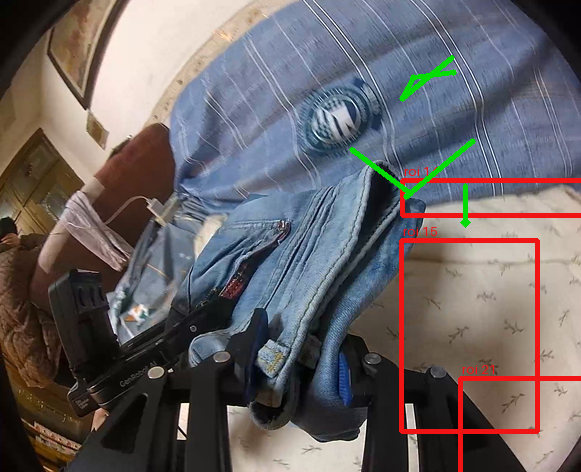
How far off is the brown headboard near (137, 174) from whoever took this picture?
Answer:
around 0.783 m
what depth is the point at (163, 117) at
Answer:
around 0.829 m
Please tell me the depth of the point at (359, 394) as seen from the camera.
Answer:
around 0.066 m
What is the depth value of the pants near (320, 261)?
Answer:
around 0.121 m
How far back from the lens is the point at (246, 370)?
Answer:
around 0.078 m
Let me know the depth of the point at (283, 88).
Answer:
around 0.332 m
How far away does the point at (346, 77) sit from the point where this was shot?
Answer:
around 0.266 m
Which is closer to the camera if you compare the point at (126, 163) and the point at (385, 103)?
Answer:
the point at (385, 103)
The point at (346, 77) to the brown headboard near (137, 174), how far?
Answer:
around 0.942 m
